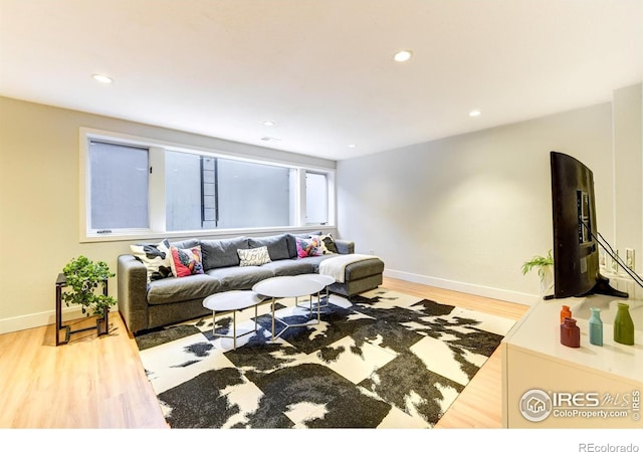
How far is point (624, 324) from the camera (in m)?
0.98
